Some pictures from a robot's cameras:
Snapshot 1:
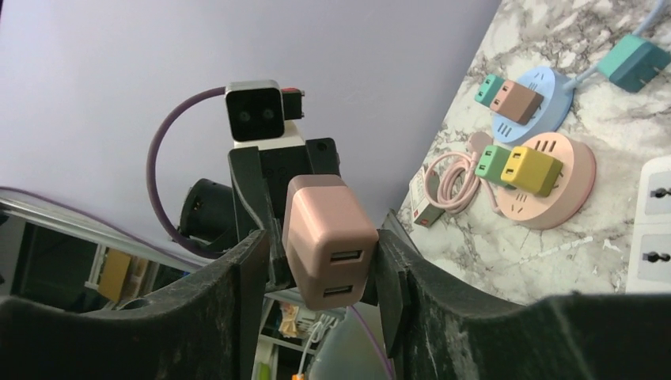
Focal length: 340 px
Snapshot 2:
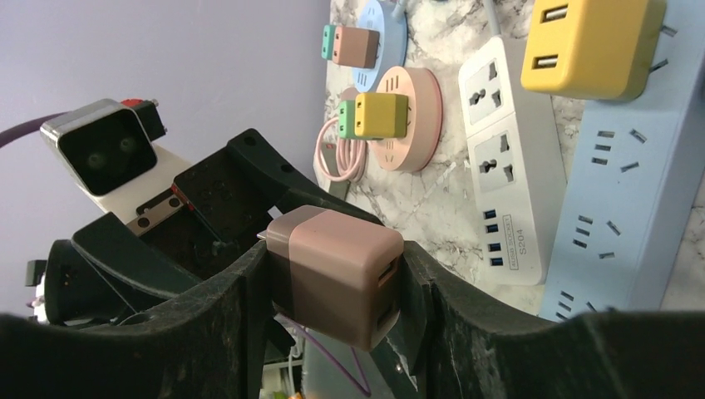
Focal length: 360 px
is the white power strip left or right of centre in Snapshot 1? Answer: right
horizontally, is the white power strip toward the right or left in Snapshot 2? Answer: right
